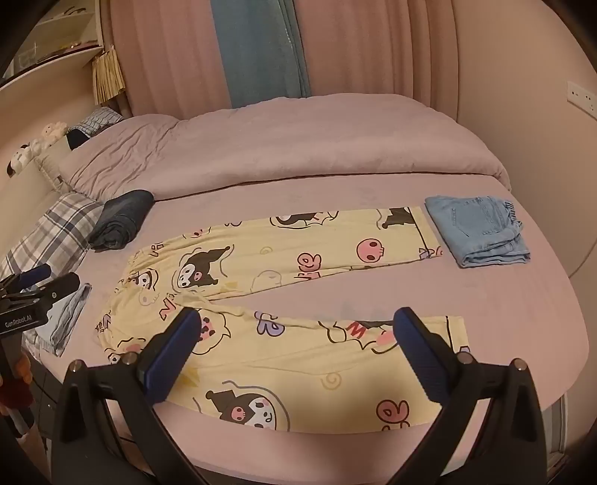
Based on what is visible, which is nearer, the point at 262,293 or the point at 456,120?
the point at 262,293

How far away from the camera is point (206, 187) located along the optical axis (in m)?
0.653

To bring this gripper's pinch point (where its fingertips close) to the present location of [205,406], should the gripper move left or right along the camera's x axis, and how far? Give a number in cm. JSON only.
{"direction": "left", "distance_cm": 13.8}

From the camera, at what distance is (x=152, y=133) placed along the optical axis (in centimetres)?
93.1

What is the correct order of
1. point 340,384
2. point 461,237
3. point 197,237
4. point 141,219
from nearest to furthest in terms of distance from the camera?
point 340,384 < point 461,237 < point 197,237 < point 141,219

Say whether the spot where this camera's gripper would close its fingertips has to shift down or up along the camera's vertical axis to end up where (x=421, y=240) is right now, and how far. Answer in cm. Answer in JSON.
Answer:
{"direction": "up", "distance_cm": 4.3}

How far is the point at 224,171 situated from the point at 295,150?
0.705 feet

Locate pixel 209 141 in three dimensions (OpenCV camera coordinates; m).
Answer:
(-0.385, -0.422, 0.828)

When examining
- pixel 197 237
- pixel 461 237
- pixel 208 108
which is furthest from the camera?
pixel 208 108

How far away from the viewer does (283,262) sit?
42.2cm

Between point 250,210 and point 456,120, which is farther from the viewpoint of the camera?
point 456,120

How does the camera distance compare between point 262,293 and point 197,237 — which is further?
point 197,237

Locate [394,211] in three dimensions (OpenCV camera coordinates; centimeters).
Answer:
(20.7, -7.1, 48.0)

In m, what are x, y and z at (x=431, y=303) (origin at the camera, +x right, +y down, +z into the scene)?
(0.207, 0.096, 0.315)

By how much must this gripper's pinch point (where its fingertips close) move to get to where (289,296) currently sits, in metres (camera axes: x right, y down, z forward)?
(-0.022, 0.051, 0.239)

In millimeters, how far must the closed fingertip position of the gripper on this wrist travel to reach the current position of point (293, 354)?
203

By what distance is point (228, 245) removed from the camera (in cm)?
47.6

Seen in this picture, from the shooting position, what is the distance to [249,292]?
383 mm

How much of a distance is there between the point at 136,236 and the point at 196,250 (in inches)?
11.23

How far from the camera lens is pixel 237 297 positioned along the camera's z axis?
376 mm

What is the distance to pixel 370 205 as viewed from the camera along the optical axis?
509 mm

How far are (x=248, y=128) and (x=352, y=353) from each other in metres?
0.889

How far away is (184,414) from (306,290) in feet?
0.934

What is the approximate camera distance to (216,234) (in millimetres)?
506

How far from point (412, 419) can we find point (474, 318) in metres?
0.188

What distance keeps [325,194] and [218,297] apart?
13.74 inches

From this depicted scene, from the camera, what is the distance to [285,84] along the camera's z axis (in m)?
1.054
